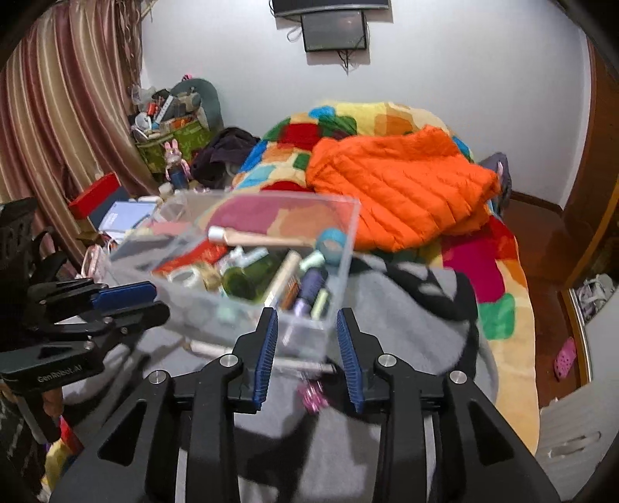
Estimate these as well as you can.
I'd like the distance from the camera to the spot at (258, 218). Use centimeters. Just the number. 30.2
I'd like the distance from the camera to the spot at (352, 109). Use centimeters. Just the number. 74.9
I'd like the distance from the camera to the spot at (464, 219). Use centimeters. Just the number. 41.8
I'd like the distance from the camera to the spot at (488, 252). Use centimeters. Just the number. 42.1
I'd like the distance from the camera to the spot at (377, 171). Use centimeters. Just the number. 48.5
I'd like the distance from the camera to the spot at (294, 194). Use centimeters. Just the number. 27.3
